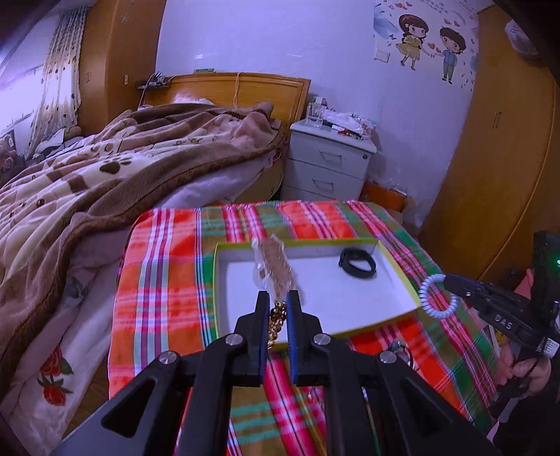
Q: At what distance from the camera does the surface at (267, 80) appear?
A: 1085 millimetres
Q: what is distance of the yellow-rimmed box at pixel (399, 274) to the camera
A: 304 millimetres
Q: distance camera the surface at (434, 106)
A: 885 millimetres
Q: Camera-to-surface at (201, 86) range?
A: 1215 millimetres
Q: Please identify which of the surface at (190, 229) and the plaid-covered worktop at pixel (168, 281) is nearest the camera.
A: the plaid-covered worktop at pixel (168, 281)
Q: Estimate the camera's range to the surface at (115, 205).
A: 381 millimetres
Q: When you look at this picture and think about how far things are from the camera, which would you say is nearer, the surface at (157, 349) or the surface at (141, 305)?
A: the surface at (157, 349)
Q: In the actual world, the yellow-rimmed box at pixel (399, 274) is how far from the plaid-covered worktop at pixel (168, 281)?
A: 347 millimetres
